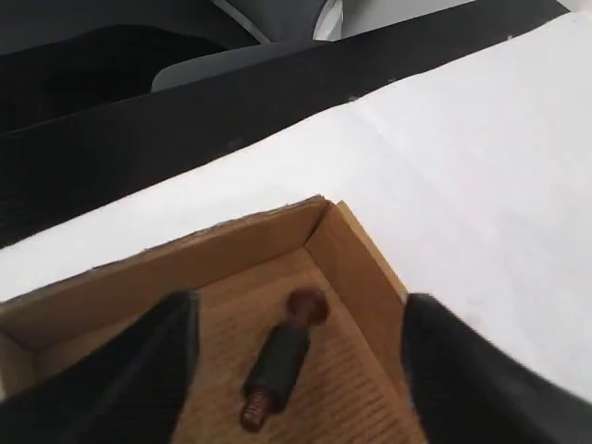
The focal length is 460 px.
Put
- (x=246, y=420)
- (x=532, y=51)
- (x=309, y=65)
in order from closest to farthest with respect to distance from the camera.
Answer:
(x=246, y=420) → (x=309, y=65) → (x=532, y=51)

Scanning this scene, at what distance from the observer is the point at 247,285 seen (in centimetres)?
22.8

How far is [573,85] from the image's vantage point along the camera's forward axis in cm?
43.5

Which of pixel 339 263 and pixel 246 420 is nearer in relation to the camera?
pixel 246 420

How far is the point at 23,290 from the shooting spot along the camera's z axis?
20.1cm

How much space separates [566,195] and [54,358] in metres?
0.341

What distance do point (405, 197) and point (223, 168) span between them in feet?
0.387

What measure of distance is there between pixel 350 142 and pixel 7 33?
0.632 m

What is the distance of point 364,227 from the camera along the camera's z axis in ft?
0.893

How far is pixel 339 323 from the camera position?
9.09 inches

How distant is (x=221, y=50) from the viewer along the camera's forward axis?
31.18 inches

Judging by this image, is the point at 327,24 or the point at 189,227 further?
the point at 327,24

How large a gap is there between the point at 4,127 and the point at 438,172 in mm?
567

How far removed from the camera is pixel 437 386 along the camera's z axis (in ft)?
0.317

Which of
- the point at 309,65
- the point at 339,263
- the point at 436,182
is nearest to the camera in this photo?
the point at 339,263

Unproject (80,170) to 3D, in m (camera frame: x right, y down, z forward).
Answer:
(-0.115, -0.017, 0.244)

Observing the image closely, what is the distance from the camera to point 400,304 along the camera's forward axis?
0.677 feet

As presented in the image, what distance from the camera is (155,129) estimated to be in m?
0.273

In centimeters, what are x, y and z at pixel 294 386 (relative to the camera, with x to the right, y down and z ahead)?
(-0.1, 8.1, 20.2)

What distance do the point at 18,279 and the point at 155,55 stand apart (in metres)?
0.610

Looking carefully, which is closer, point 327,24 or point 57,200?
point 57,200

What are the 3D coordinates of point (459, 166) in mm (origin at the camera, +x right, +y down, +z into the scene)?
(116, -25, 327)

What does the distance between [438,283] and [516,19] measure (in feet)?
1.177
